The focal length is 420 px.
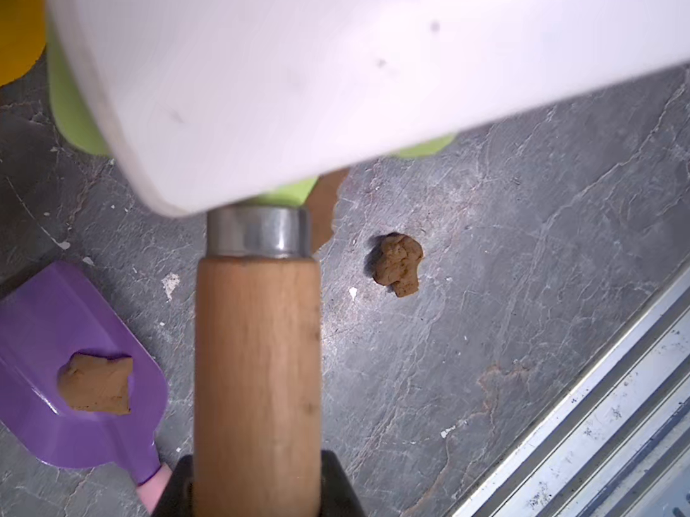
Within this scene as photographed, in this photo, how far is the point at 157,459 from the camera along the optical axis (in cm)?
18.6

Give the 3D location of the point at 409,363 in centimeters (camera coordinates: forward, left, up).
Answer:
(23.2, -3.0, -5.0)

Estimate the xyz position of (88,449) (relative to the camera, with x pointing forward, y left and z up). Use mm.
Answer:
(180, 119, -84)

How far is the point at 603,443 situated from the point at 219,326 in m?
0.281

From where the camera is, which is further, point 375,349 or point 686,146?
point 686,146

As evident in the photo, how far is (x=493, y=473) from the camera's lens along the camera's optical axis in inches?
10.18

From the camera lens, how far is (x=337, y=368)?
0.220 m

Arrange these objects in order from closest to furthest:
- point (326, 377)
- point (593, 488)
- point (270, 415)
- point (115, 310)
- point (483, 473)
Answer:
point (270, 415) → point (115, 310) → point (326, 377) → point (483, 473) → point (593, 488)

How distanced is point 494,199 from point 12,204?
0.230 metres

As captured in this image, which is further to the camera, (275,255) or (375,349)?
(375,349)

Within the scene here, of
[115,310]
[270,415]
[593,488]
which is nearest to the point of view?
[270,415]

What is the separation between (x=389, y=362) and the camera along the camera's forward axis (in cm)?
22.9

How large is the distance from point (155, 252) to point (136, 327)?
35 millimetres

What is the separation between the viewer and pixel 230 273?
6.2 cm

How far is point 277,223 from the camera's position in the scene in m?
0.065

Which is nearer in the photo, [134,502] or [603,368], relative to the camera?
[134,502]

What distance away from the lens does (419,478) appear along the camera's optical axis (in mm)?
245

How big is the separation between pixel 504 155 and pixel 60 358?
231 mm

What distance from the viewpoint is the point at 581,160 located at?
245 millimetres

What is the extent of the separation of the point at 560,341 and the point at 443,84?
0.785ft

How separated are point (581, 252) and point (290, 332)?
230 millimetres

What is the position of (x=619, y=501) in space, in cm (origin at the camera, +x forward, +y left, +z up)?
(28.6, -15.0, -12.9)

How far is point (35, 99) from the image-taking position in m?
0.158
